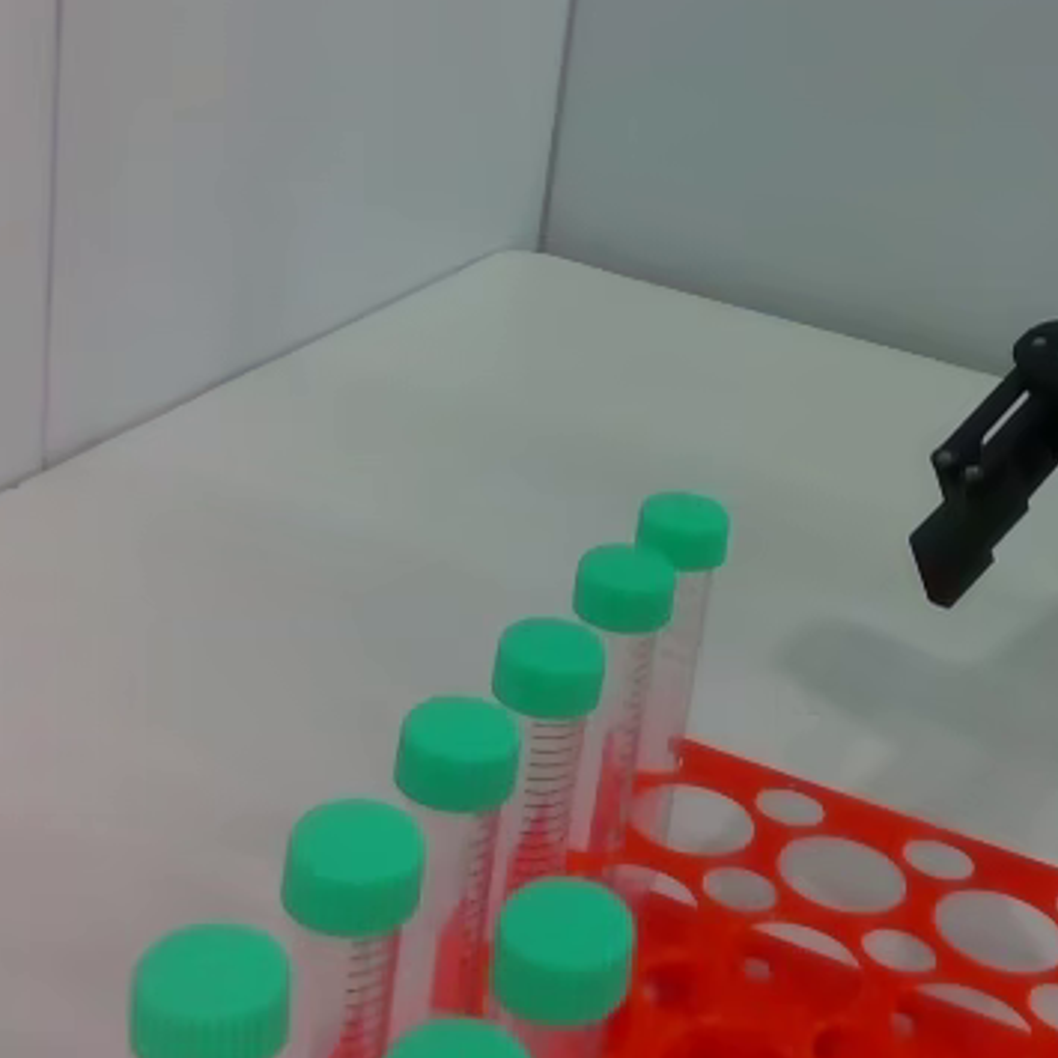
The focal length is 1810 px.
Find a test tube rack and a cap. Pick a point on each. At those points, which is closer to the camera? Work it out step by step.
Test tube rack: at (853, 922), depth ≈ 38.9 cm
Cap: at (213, 982), depth ≈ 24.4 cm
Depths: 24.4 < 38.9
Closer to the camera: cap
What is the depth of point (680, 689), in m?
0.415
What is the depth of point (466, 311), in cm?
85.7
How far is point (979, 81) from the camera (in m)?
0.884
